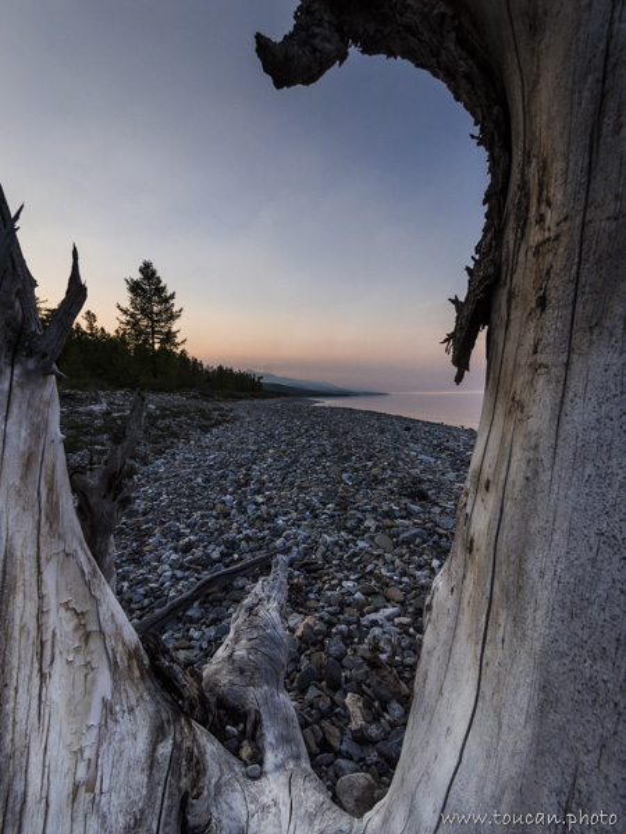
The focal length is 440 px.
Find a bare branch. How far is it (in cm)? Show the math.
Position in the image: (61, 319)
Endpoints: (43, 369), (75, 246)
Size in the image = √((75 − 43)² + (369 − 246)²) = 127 px
Physical size ≈ 22.0 cm
Depth = focal length × physical size ÷ size in the image = 440 × 22.0 ÷ 127 = 76.2 cm
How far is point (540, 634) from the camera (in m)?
0.643
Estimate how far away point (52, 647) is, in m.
0.778
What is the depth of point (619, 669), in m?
0.592
